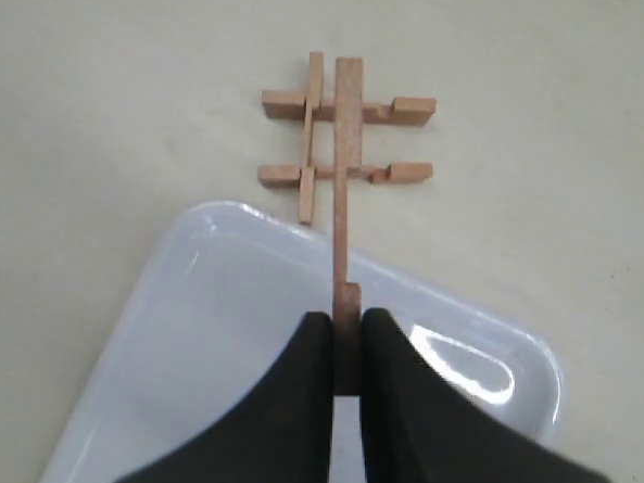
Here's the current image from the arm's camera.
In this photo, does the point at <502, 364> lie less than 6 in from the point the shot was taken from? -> No
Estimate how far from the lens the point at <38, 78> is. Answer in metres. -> 0.250 m, roughly.
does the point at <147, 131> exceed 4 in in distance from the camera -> Yes
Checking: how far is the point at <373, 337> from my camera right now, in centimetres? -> 10.2 cm or so.
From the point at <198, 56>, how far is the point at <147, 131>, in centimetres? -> approx 4.3 cm
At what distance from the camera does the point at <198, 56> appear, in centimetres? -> Looks like 25.4 cm.
